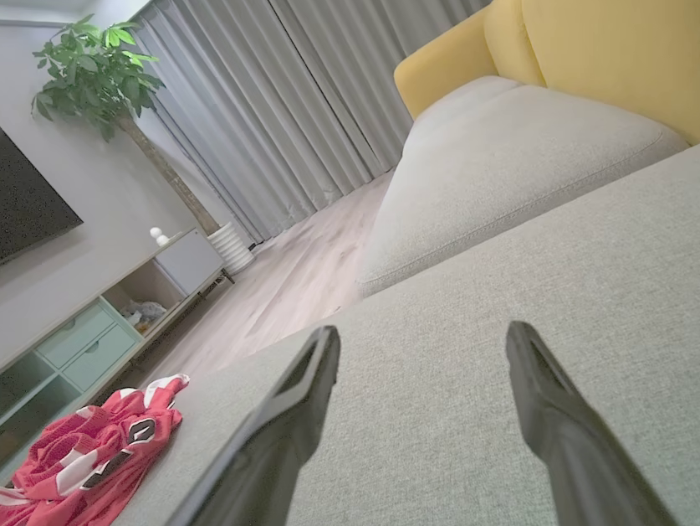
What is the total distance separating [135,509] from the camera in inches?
15.32

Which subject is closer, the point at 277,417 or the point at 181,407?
the point at 277,417

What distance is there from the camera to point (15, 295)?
2412 mm

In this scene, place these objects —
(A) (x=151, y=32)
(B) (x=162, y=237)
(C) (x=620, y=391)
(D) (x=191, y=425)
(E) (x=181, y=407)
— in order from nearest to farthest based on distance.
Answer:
(C) (x=620, y=391), (D) (x=191, y=425), (E) (x=181, y=407), (B) (x=162, y=237), (A) (x=151, y=32)

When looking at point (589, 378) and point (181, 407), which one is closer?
point (589, 378)

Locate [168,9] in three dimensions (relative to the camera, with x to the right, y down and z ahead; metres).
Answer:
(-1.431, -2.018, 3.723)

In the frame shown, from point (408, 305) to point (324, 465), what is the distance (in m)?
0.18

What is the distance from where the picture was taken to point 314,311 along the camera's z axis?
180.0 cm

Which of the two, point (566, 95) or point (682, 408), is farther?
point (566, 95)

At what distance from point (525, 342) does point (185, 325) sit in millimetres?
3194

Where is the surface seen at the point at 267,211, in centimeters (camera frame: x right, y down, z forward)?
(-78.2, -48.7, 425.4)

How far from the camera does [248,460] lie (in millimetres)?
73

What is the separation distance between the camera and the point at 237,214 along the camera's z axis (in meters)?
4.33

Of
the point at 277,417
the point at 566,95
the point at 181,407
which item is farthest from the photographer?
the point at 566,95

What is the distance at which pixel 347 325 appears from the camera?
46.2 cm

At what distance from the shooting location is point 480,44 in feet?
8.24

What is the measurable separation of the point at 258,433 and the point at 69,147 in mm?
3653

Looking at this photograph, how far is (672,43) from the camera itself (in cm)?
51.3

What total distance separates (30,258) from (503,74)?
2.80 meters

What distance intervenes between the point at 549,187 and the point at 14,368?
2.44 metres

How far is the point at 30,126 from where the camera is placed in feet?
9.72

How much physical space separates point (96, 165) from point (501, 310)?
3565mm

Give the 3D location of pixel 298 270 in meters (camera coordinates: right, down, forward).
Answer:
(-0.301, 0.047, 2.553)
